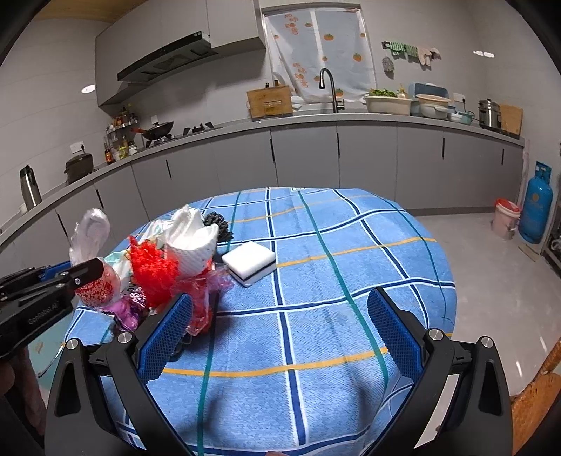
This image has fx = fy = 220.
Edge to edge, the small white box at (250, 262) spans 6.1cm.
Looking at the blue checked cloth and the small white box at (250, 262), the camera sits closer to the blue checked cloth.
The sink tap appears at a camera distance of 131.2cm.
